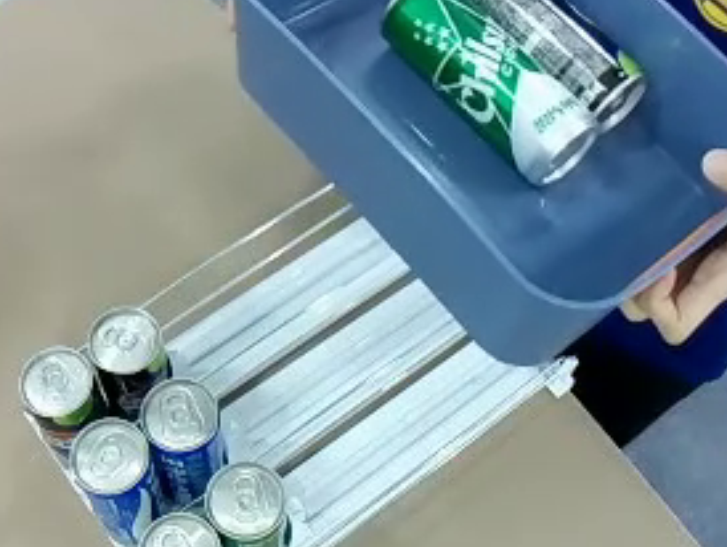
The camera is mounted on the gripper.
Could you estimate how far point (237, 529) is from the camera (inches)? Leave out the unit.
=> 22.3
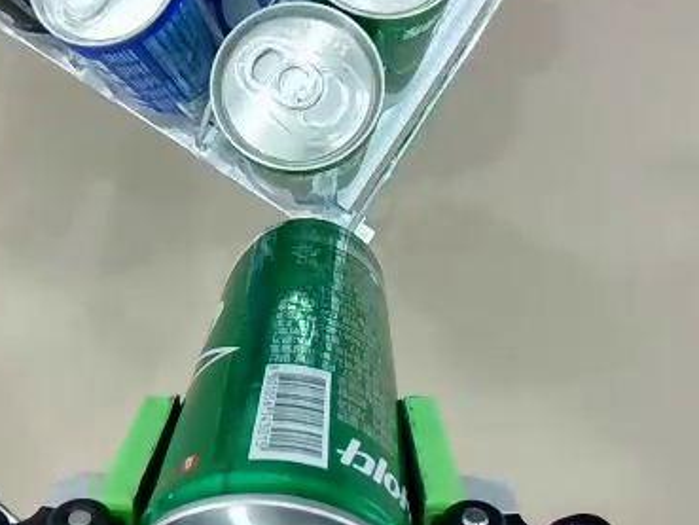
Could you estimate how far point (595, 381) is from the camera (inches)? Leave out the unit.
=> 13.4
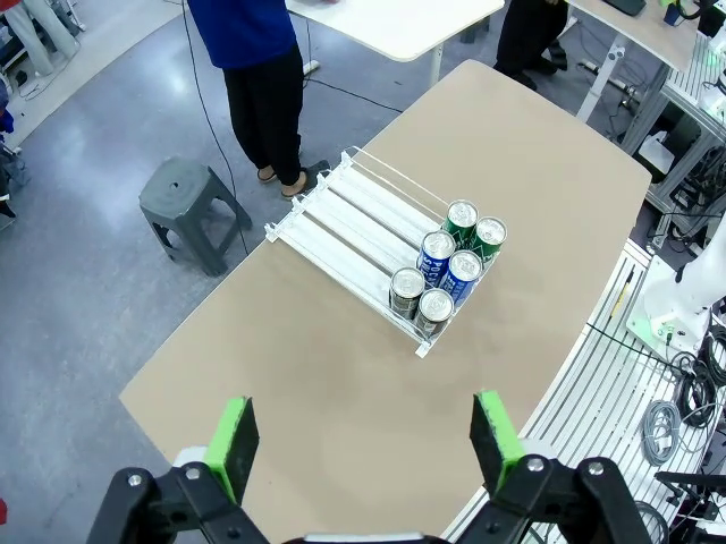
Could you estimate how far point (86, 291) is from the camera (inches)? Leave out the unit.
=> 66.8
